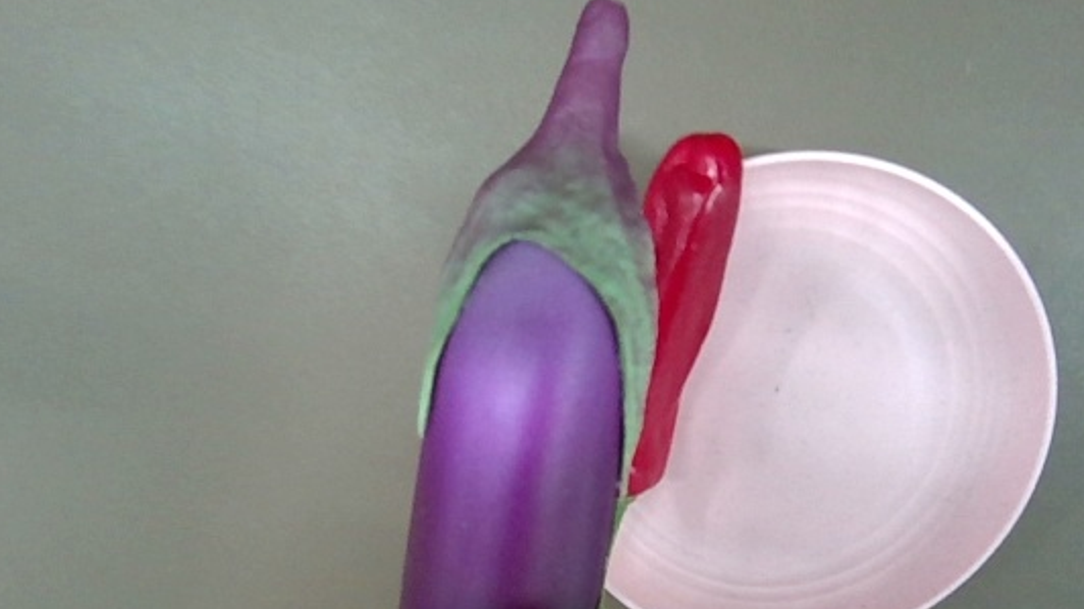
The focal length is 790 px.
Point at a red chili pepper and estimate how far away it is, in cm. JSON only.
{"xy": [691, 292], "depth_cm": 26.7}
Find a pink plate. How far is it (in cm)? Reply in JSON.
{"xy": [856, 414], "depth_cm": 31.8}
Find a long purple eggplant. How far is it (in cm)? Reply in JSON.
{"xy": [512, 455], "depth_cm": 11.0}
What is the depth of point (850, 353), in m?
0.312
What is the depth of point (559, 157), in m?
0.121
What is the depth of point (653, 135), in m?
0.301
